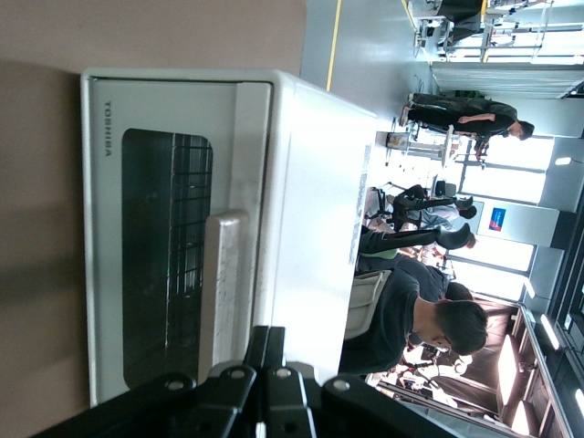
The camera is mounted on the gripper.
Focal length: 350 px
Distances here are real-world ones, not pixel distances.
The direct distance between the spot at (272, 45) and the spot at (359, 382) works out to 53.8 cm.
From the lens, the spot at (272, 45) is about 53.5 cm away.
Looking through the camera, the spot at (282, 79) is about 19.0 cm away.
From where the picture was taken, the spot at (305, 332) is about 29.6 cm away.
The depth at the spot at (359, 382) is 10.2 cm.
